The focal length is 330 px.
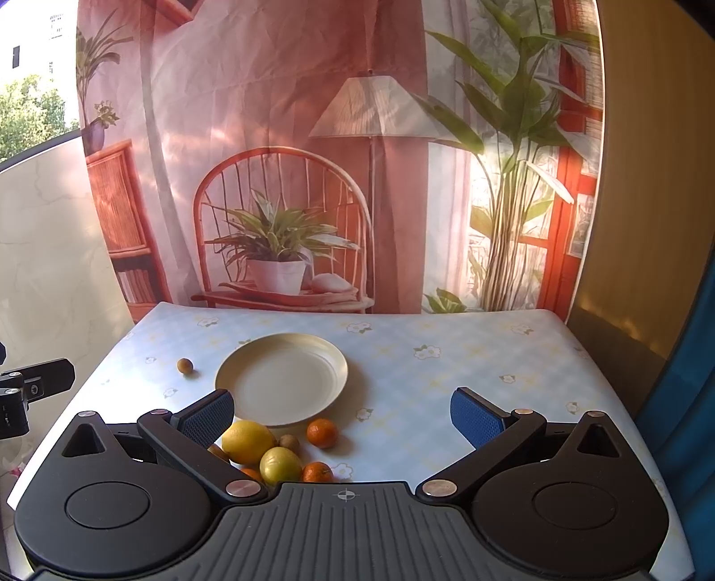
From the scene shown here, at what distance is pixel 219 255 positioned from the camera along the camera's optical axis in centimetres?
74.9

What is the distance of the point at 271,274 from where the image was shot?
2.462 ft

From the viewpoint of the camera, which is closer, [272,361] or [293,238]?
[272,361]

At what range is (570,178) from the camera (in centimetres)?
53.9

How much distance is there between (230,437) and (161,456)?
1.020 ft

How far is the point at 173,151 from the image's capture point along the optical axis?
60.5 cm

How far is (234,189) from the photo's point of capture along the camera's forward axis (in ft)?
2.122

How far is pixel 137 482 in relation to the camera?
53 mm

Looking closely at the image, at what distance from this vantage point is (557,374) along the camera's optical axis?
453 millimetres

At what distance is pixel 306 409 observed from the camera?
44.3 centimetres

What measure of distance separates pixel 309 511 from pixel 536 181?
714 millimetres

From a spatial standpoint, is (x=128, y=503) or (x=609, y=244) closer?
(x=128, y=503)

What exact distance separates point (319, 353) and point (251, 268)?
0.329m

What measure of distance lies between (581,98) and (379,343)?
2.149 feet

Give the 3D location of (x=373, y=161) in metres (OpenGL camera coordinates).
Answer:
(0.061, 0.289, -0.588)

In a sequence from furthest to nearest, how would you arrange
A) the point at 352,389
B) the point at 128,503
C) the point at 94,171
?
1. the point at 94,171
2. the point at 352,389
3. the point at 128,503

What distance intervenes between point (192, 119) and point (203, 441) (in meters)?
0.696

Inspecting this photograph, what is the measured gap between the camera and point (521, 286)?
2.243 ft

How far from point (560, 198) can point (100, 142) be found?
1.081 meters

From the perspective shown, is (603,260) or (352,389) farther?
(603,260)

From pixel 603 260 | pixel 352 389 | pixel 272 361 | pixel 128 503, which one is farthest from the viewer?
pixel 603 260

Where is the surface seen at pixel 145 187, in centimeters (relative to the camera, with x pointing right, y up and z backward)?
(-46.5, 30.0, -65.4)

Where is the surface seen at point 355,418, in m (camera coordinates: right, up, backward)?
(0.018, -0.140, -0.434)
